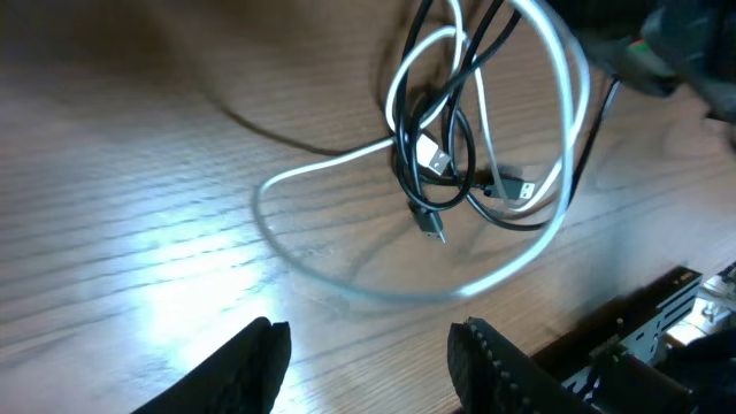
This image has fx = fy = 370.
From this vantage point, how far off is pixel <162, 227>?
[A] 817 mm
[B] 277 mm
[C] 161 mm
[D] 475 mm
C
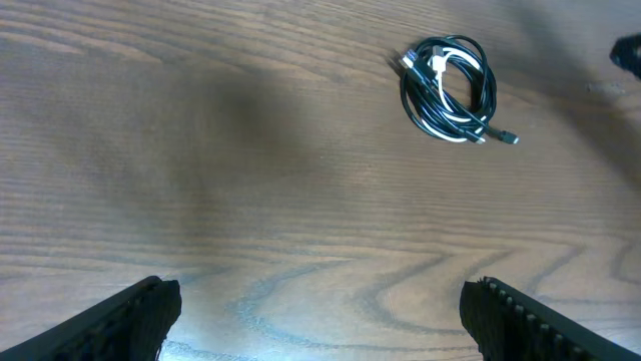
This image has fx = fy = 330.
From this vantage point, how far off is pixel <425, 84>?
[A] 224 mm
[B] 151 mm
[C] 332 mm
C
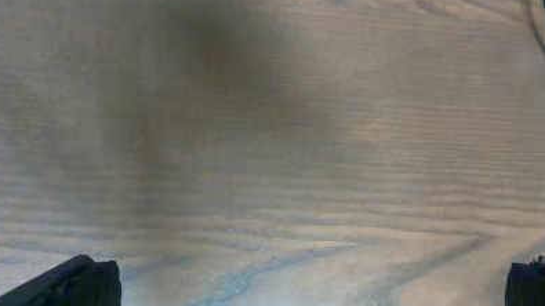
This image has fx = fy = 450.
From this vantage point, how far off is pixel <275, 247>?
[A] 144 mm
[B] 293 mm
B
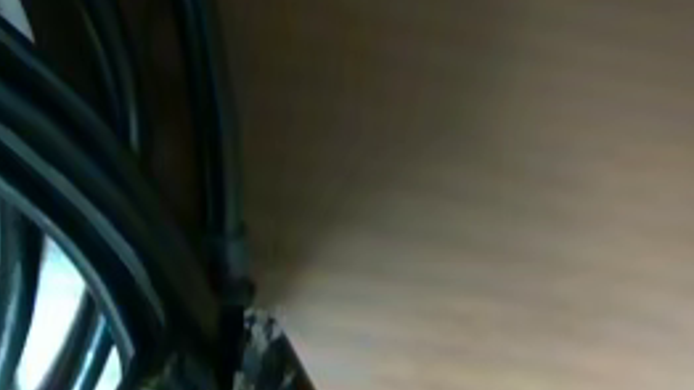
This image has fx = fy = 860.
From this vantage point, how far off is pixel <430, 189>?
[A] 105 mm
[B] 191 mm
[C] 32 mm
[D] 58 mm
A
